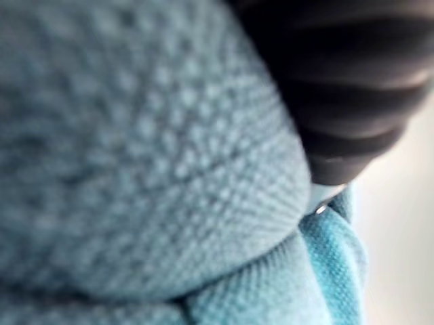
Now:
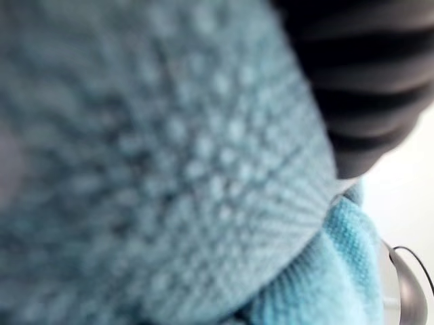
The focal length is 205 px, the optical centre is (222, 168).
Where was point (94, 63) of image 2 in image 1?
out of view
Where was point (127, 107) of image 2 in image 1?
out of view
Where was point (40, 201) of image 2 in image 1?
out of view
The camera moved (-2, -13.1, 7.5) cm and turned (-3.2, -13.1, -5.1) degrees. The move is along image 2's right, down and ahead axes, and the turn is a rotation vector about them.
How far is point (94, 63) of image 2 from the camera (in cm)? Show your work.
Same point in image 1: out of view, so can't triangulate
Depth ≈ 3.2 cm
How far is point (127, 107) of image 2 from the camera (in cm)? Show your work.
Same point in image 1: out of view, so can't triangulate
Depth ≈ 3.4 cm
